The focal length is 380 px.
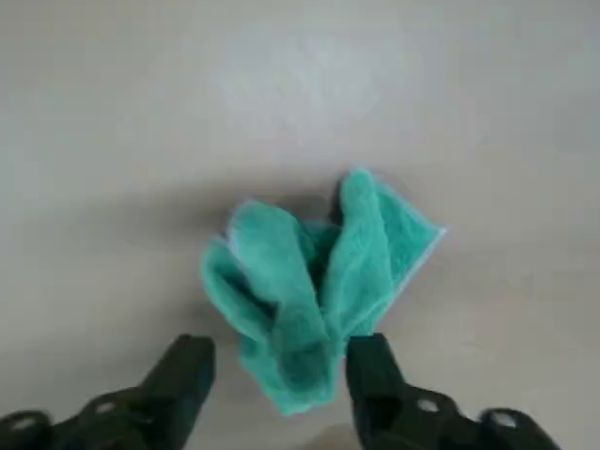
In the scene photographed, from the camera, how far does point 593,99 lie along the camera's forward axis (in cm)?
22.5

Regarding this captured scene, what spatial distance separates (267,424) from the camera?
258mm

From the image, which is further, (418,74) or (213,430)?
(213,430)

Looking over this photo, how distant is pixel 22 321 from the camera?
0.770 ft

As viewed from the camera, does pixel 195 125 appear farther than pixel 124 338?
No

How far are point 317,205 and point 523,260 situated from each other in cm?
14.2

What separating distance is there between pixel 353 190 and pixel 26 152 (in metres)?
0.187

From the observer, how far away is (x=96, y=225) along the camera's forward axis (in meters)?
0.225

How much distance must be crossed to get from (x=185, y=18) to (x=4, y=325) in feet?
0.705

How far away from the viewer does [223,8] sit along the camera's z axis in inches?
8.07

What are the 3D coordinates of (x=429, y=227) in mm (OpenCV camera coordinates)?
(80, 2, 230)

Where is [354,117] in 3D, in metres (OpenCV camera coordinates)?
(0.032, -0.063, 0.220)

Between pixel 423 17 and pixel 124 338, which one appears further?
pixel 124 338

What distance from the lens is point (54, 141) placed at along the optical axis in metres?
0.214

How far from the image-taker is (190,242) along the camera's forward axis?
23.0 centimetres

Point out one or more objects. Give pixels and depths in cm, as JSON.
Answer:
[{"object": "green cloth", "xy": [303, 300], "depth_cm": 18.6}]

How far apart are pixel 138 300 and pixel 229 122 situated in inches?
4.87

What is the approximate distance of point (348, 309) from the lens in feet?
0.679
